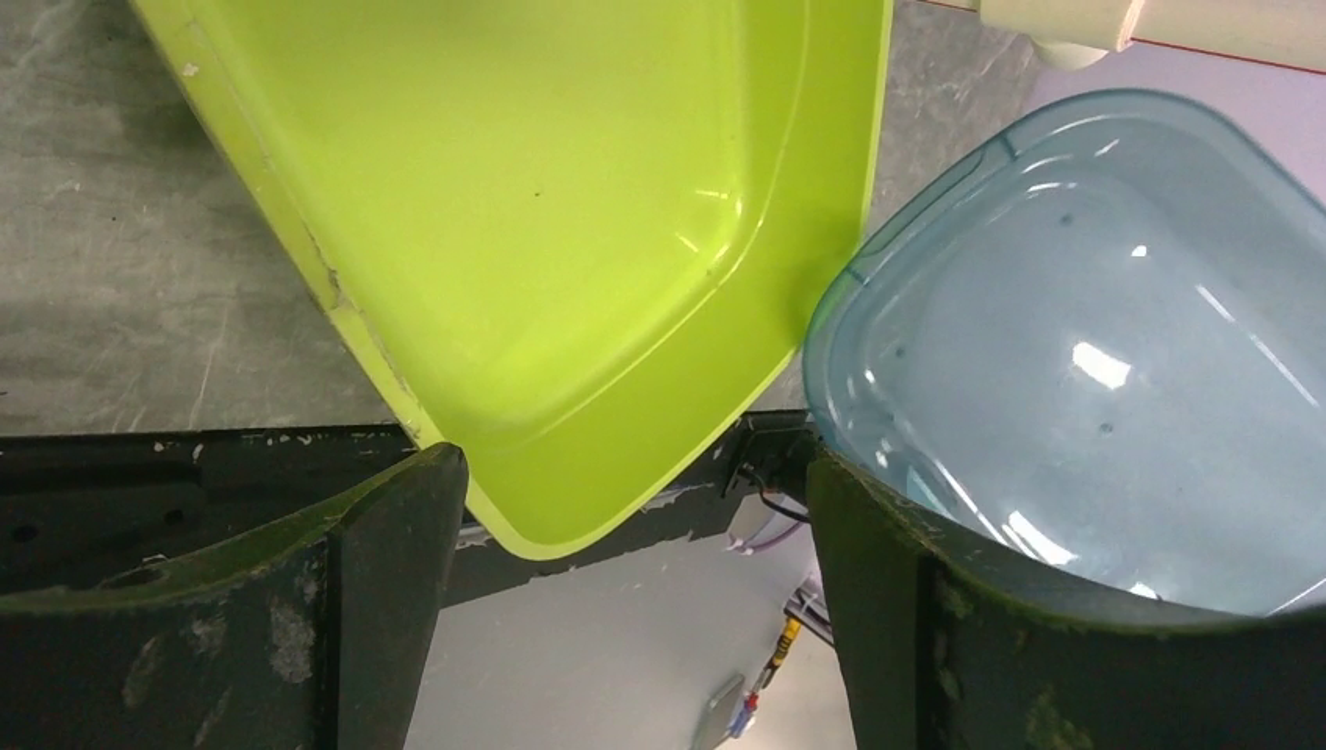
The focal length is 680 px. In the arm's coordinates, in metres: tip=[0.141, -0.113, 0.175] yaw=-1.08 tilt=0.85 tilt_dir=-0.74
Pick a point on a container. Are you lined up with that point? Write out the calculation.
Container: pixel (1065, 344)
Where the gripper would land if it went straight down: (302, 235)
Gap right in the image ≈ 0.271 m
Gap up in the image ≈ -0.083 m
Image right, in the arm's axes = (cos(yaw), sin(yaw)) = (cos(-1.08), sin(-1.08)) = (0.471, -0.882)
Image up, in the arm's axes = (-sin(yaw), cos(yaw)) = (0.882, 0.471)
Move = gap right * image right + gap up * image up = 0.271 * (0.471, -0.882) + (-0.083) * (0.882, 0.471) = (0.054, -0.278) m
Goal = tip + move = (0.141, -0.113) + (0.054, -0.278) = (0.195, -0.391) m
Length of the move = sqrt(0.054^2 + (-0.278)^2) = 0.283 m
Lined up (within 0.02 m)? 0.283 >= 0.02, so no
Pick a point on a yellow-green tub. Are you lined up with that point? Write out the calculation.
Yellow-green tub: pixel (559, 178)
Where the gripper would land if it went straight down: (302, 235)
Gap right in the image ≈ 0.117 m
Gap up in the image ≈ -0.009 m (measured parallel to the ground, though from here the point appears above the landing spot)
Image right, in the arm's axes = (cos(yaw), sin(yaw)) = (cos(-1.08), sin(-1.08)) = (0.471, -0.882)
Image up, in the arm's axes = (-sin(yaw), cos(yaw)) = (0.882, 0.471)
Move = gap right * image right + gap up * image up = 0.117 * (0.471, -0.882) + (-0.009) * (0.882, 0.471) = (0.047, -0.107) m
Goal = tip + move = (0.141, -0.113) + (0.047, -0.107) = (0.188, -0.220) m
Length of the move = sqrt(0.047^2 + (-0.107)^2) = 0.117 m
Lined up (within 0.02 m)? 0.117 >= 0.02, so no
